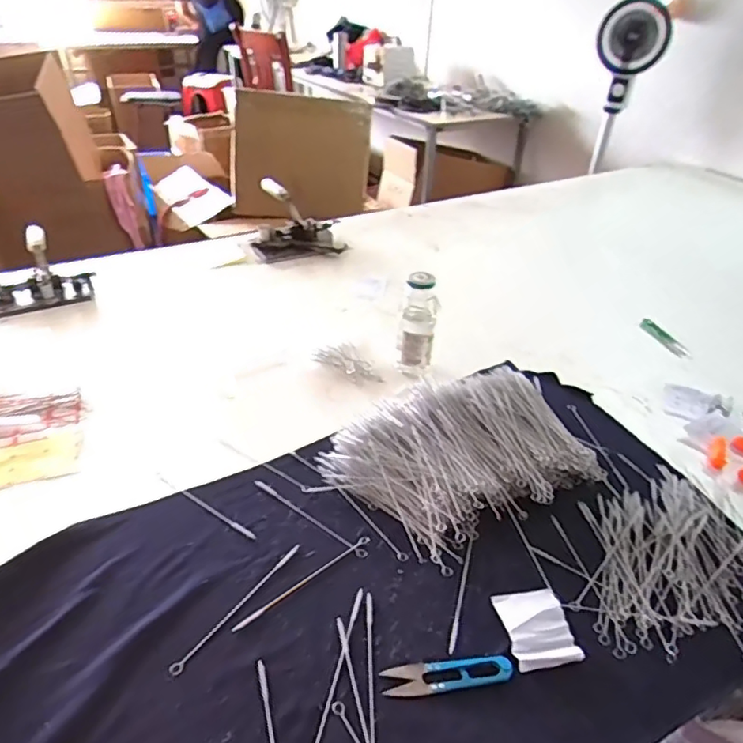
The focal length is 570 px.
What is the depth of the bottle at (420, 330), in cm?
89.7
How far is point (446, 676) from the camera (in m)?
0.532
